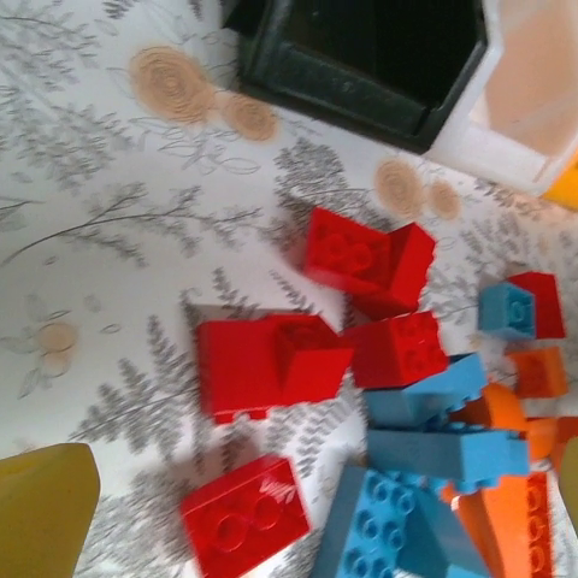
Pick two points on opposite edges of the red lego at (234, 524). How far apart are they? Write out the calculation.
Real span ≈ 4.6 cm
Opposite edges: (191, 546), (299, 492)
Span in pixels = √((299 − 191)² + (546 − 492)²) = 121 px
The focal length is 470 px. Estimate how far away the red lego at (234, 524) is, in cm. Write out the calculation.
Depth = focal length × real span ÷ span in pixels = 470 × 4.6 ÷ 121 = 17.9 cm
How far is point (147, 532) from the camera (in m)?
0.178
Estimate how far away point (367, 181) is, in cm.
28.5
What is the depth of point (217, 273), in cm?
21.7
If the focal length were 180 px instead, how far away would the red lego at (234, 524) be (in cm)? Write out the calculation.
Depth = focal length × real span ÷ span in pixels = 180 × 4.6 ÷ 121 = 6.8 cm
